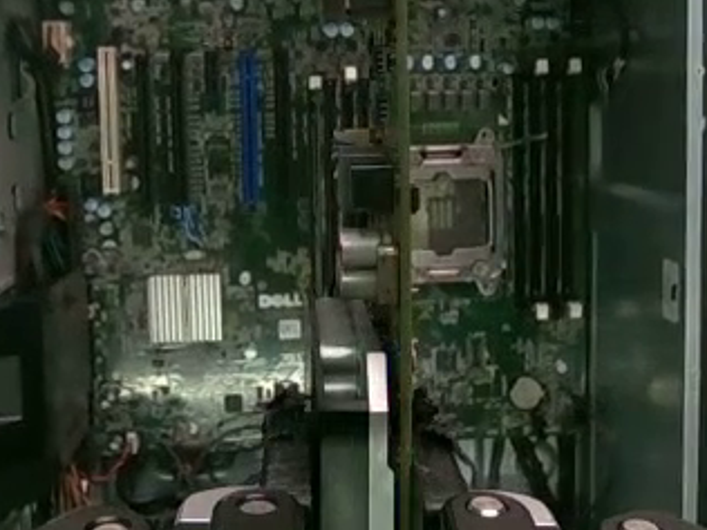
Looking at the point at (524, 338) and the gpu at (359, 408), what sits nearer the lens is the gpu at (359, 408).
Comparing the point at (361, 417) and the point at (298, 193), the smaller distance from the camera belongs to the point at (361, 417).
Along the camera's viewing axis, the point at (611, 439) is 54 centimeters out.
